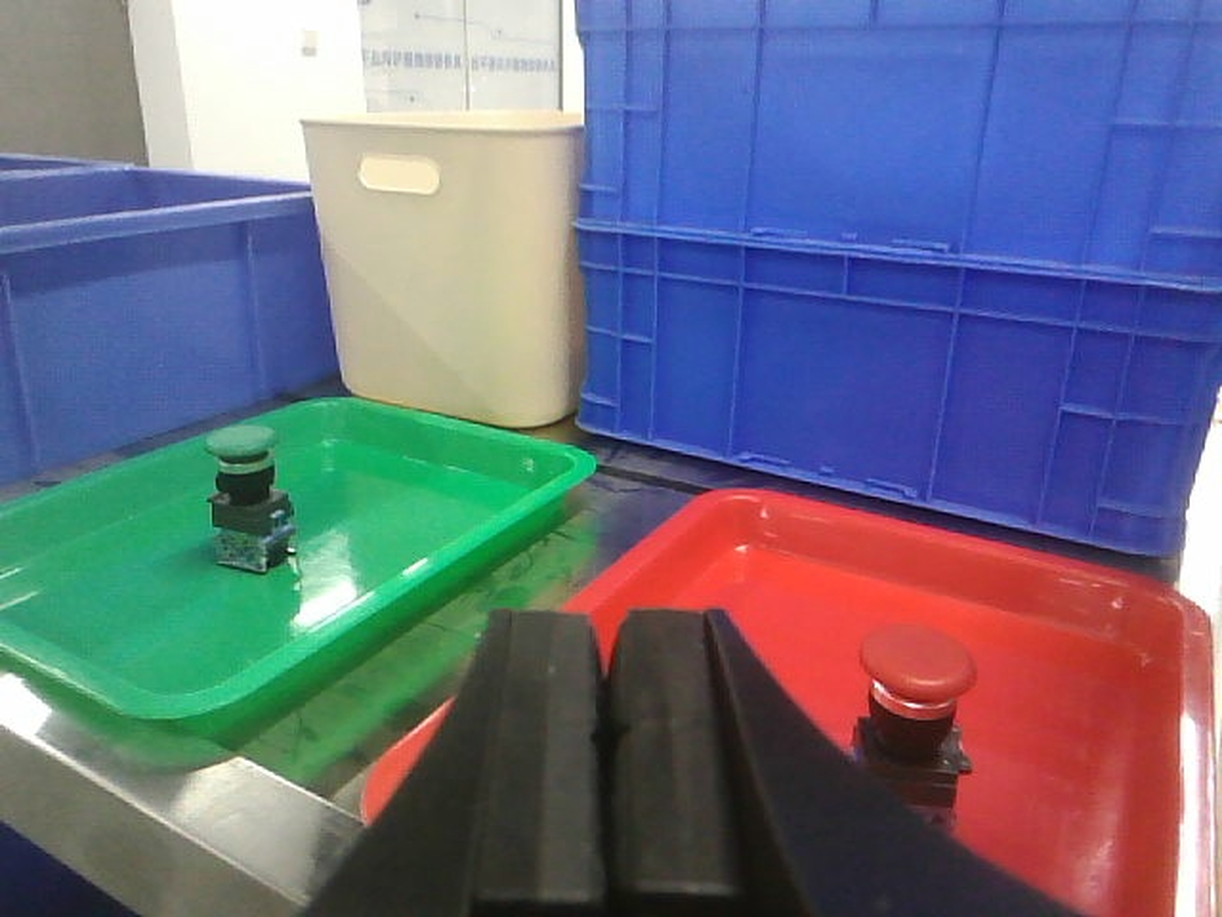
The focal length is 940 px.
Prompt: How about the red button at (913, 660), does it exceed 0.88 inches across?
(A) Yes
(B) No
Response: A

